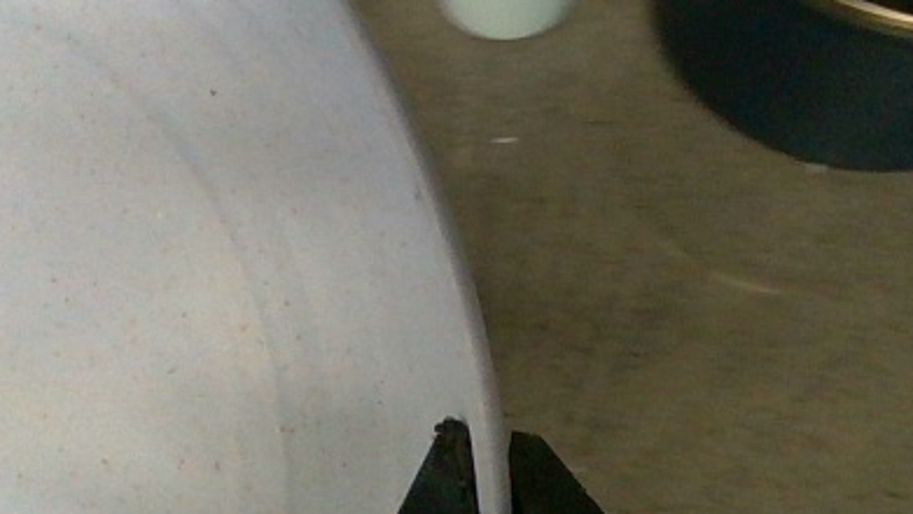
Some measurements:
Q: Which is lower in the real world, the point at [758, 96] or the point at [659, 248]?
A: the point at [659, 248]
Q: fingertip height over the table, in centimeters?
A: 21.3 cm
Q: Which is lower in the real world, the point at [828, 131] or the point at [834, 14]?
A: the point at [828, 131]
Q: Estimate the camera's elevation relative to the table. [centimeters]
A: 31.3 cm
